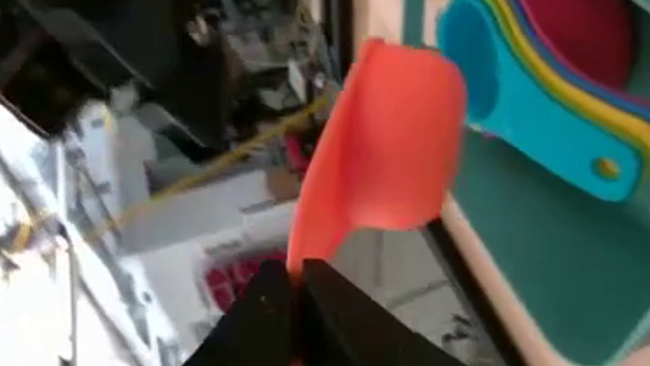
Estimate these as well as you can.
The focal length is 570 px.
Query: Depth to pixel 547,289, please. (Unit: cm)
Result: 29
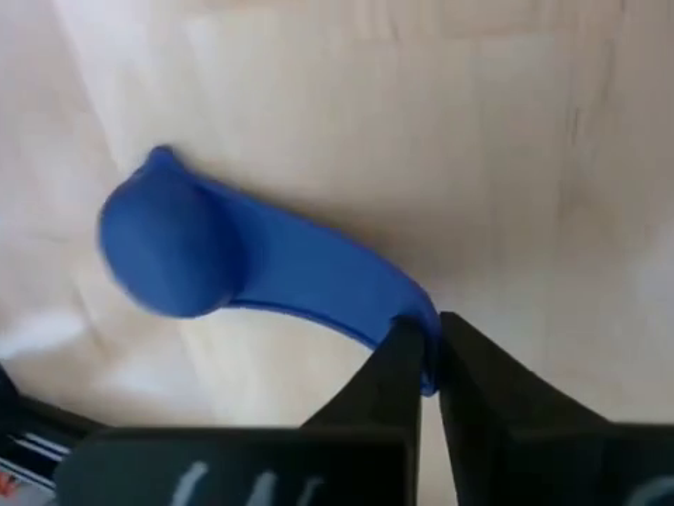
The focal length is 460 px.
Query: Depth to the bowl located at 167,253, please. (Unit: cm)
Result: 13
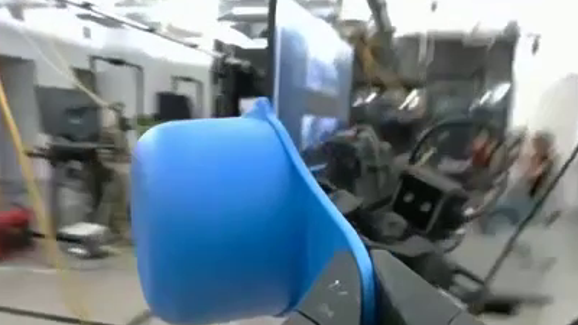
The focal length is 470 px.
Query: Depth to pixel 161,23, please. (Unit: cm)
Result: 505
